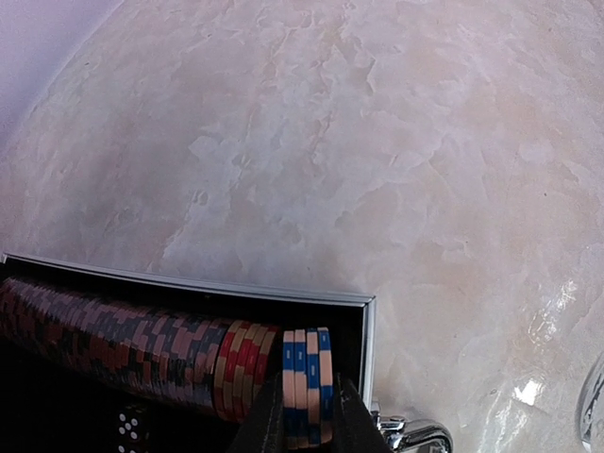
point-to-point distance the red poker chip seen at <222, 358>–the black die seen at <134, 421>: 6.8cm
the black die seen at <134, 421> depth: 11.7cm
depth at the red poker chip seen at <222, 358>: 10.0cm
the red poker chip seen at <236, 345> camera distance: 10.3cm
